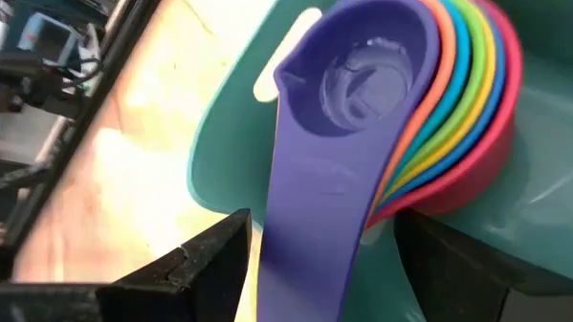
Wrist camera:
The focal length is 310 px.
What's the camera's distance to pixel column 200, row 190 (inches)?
Looks like 5.2 inches.
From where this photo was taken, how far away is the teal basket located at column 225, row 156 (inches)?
It's about 5.7 inches away.
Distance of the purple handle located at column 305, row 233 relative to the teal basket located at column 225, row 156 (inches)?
I get 2.6 inches.
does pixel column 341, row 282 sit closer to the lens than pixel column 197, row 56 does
Yes
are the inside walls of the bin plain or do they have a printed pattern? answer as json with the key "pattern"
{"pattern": "plain"}
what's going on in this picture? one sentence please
a black gripper is reaching into a teal bin around a nested stack of colorful measuring cups, with a purple one on top.
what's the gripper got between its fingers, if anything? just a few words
the handles of nested measuring cups
